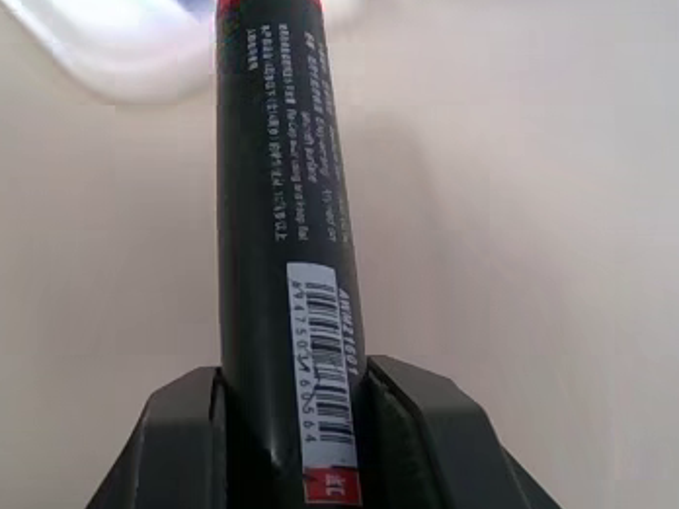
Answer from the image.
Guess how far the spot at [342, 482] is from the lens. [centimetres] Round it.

8 cm.

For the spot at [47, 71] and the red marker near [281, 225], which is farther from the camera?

The spot at [47, 71].

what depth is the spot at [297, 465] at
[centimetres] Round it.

8 cm.

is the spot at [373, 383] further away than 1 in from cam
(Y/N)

Y.

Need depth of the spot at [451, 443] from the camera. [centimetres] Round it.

7 cm.

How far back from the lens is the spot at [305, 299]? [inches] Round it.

4 in.

